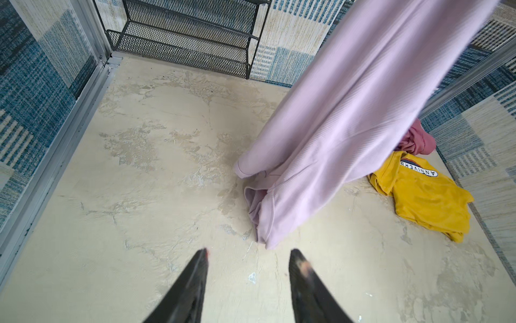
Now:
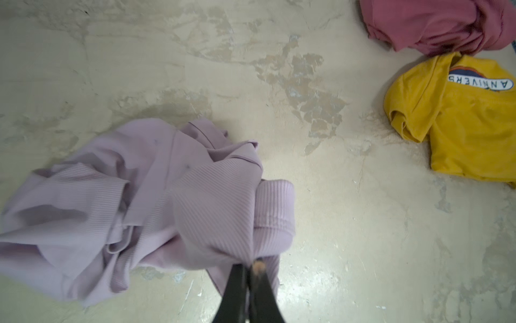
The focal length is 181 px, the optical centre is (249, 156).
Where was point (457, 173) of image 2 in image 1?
[412, 219]
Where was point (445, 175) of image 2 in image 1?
[406, 219]
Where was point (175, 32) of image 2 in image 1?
[254, 109]
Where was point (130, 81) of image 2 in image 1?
[229, 127]
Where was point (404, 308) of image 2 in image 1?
[384, 300]
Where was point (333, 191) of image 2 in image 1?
[336, 211]
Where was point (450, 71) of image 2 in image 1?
[401, 159]
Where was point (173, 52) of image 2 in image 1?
[252, 118]
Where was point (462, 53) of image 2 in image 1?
[407, 152]
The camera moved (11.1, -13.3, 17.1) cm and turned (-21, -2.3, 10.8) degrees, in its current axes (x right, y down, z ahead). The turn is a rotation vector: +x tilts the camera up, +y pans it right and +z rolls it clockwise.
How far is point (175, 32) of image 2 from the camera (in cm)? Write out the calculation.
Match in image 1: (254, 109)
Lens distortion: small, but non-square pixels can throw off triangulation
Estimated depth ≈ 29.4 cm
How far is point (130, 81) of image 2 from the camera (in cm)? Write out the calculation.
Match in image 1: (229, 127)
Lens distortion: small
With the camera's turn undone = (229, 127) rotated by (21, 2.3, -10.8) degrees = (222, 56)
Shift in x = 222 - 130 = 92 px
Pixels from centre = 222 - 249 = -27 px
Depth = (focal length * move right - pixels from centre * move ahead) / shift = (181 * 11.1 - (-27) * 17.1) / 92 = (2009.1 - (-461.7)) / 92 = 2470.8 / 92 = 26.9 cm
